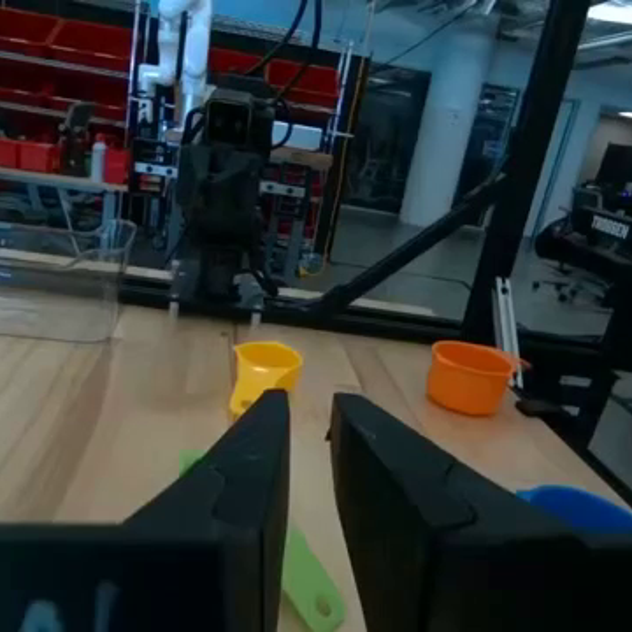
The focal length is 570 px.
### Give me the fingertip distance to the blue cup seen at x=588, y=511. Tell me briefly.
Roughly 362 millimetres.

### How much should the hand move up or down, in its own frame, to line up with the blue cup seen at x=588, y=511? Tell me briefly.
You'd move 197 millimetres down.

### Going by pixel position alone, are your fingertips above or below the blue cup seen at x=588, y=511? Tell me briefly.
In the image, the fingertips are above the blue cup seen at x=588, y=511.

